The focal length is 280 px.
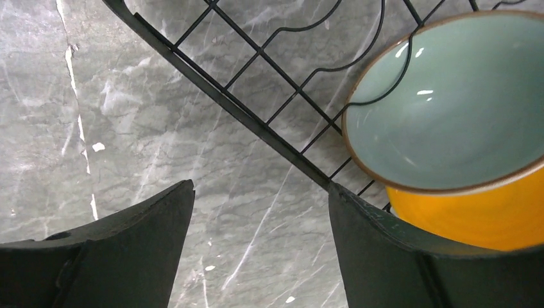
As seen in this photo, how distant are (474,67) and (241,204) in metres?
0.190

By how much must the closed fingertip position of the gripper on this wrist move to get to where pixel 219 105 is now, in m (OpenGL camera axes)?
(-0.031, 0.053, -0.048)

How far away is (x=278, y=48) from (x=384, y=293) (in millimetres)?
163

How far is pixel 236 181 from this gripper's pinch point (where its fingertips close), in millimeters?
79

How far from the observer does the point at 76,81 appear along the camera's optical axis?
6.57 inches

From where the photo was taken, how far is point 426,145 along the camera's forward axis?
0.578 ft

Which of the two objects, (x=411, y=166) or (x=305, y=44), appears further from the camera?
(x=305, y=44)

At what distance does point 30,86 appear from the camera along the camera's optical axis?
0.531ft

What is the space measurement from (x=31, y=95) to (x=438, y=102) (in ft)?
0.837

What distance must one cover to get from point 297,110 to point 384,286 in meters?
0.156

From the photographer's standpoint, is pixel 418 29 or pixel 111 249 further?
pixel 418 29

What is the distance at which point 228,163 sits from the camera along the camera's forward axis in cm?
21.7

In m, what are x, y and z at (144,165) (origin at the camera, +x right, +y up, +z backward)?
(-0.092, -0.007, -0.199)

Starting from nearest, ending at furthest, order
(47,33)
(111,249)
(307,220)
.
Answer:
(111,249) → (47,33) → (307,220)

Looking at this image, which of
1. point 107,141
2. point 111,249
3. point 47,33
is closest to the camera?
point 111,249

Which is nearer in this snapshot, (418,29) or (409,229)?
(409,229)

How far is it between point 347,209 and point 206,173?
0.435 ft

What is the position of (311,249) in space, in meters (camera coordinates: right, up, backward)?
(0.041, -0.095, -0.281)

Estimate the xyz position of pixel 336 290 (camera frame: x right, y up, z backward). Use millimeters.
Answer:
(75, -155, -318)

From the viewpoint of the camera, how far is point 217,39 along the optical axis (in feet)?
0.587

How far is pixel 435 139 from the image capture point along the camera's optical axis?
17.5 centimetres

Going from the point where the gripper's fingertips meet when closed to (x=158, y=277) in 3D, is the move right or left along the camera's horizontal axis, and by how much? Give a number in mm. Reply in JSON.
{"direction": "left", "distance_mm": 36}

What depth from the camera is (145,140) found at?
0.192 m

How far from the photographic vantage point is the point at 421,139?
181 millimetres

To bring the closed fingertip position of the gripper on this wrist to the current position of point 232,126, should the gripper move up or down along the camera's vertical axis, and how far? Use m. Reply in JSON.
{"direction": "up", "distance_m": 0.039}

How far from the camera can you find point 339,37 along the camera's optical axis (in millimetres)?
199
